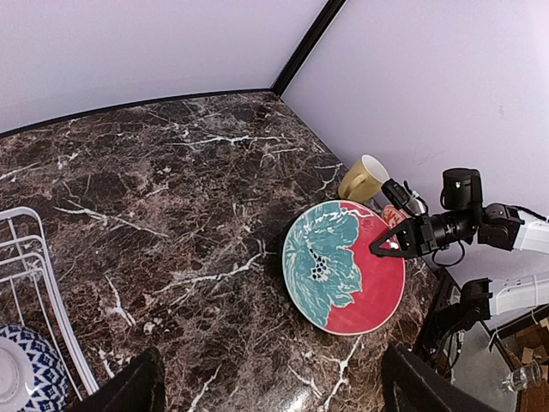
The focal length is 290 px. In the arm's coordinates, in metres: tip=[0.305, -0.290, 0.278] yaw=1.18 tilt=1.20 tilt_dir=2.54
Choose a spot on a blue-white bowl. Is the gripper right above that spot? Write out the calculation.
Blue-white bowl: pixel (37, 382)
Going straight down, the gripper lands at: (160, 395)
Error right in the image ≈ -0.122 m
Error up in the image ≈ -0.022 m (measured in the arm's xy plane; from this camera angle, the point appears above the landing spot)
Image right, in the arm's axes = (cos(yaw), sin(yaw)) = (cos(1.18), sin(1.18)) = (0.381, 0.925)
Image up, in the arm's axes = (-sin(yaw), cos(yaw)) = (-0.925, 0.381)
Move = error right × image right + error up × image up = -0.122 × (0.381, 0.925) + (-0.022) × (-0.925, 0.381) = (-0.026, -0.121) m
Goal = tip + move = (0.305, -0.290) + (-0.026, -0.121) = (0.279, -0.411) m
Distance to move = √((-0.026)² + (-0.121)²) = 0.124 m
Lined up (within 0.02 m)? 0.124 ≥ 0.02, so no
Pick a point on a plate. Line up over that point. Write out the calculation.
Plate: pixel (347, 289)
Going straight down, the gripper lands at: (160, 395)
Error right in the image ≈ 0.258 m
Error up in the image ≈ 0.178 m
Image right, in the arm's axes = (cos(yaw), sin(yaw)) = (cos(1.18), sin(1.18)) = (0.381, 0.925)
Image up, in the arm's axes = (-sin(yaw), cos(yaw)) = (-0.925, 0.381)
Move = error right × image right + error up × image up = 0.258 × (0.381, 0.925) + 0.178 × (-0.925, 0.381) = (-0.066, 0.306) m
Goal = tip + move = (0.305, -0.290) + (-0.066, 0.306) = (0.239, 0.016) m
Distance to move = √((-0.066)² + 0.306²) = 0.313 m
Lined up before the move (within 0.02 m)? 0.313 ≥ 0.02, so no
